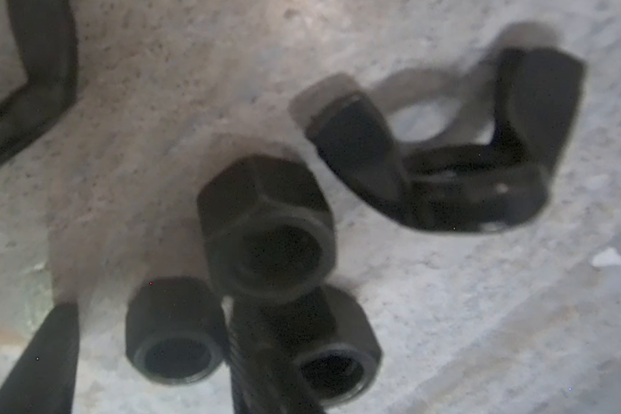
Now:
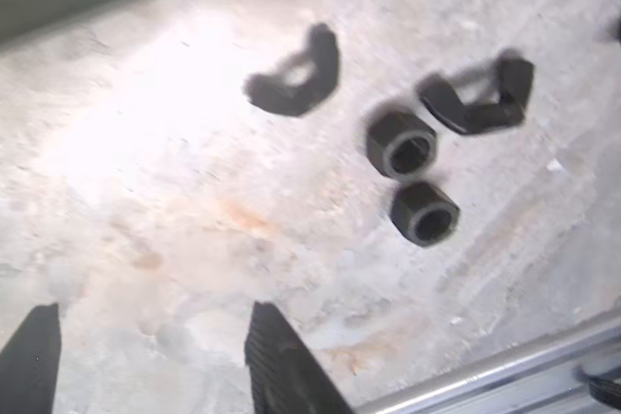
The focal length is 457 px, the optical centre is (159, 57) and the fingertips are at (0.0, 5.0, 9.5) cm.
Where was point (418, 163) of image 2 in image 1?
[300, 271]
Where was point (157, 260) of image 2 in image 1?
out of view
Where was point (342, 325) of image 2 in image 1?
out of view
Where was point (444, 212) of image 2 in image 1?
[346, 359]
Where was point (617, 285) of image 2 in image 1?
out of view
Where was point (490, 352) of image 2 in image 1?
out of view
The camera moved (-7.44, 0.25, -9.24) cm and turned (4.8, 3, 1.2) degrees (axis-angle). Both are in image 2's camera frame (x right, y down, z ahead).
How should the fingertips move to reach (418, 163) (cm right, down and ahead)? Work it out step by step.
Same point in image 1: (300, 271)
Lens distortion: small
With the camera's turn undone = (300, 271) rotated by (-4.8, -3, -1.2) degrees = (285, 313)
Parallax in y = 313 - 163 = 150 px
Pixels from centre = 313 - 57 = 256 px
Depth = (focal length * move down - pixels from centre * move ahead) / parallax = (457 * 0.25 - 256 * (-9.24)) / 150 = (114.25 - (-2365.44)) / 150 = 2479.69 / 150 = 16.5 cm
Right of the camera: about 9.4 cm
Down from the camera: about 3.6 cm
From the fingertips = (right, down, depth) - fingertips = (9.4, 3.6, 16.5) - (0.0, 5.0, 9.5) = (9.4, -1.4, 7.0) cm
Between the fingers? no
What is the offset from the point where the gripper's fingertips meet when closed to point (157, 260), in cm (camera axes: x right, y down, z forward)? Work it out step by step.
Same point in image 1: out of view, so can't triangulate
Estimated depth: about 18.5 cm
Right of the camera: about -0.1 cm
Down from the camera: about 7.6 cm
From the fingertips = (right, down, depth) - fingertips = (-0.1, 7.6, 18.5) - (0.0, 5.0, 9.5) = (-0.1, 2.6, 9.0) cm
Between the fingers? no
